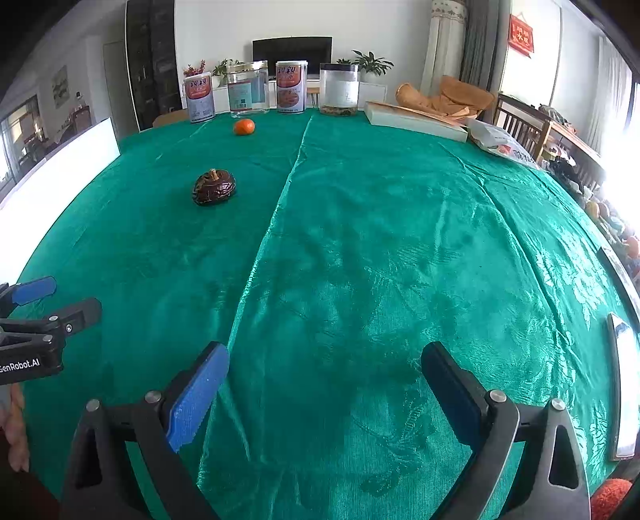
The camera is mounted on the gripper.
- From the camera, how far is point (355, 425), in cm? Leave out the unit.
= 9.6
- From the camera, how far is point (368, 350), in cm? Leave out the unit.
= 12.1
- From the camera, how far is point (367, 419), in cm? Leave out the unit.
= 9.8
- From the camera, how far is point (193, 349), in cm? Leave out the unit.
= 11.6
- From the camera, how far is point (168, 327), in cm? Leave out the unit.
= 12.2
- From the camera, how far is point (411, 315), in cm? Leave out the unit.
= 13.5
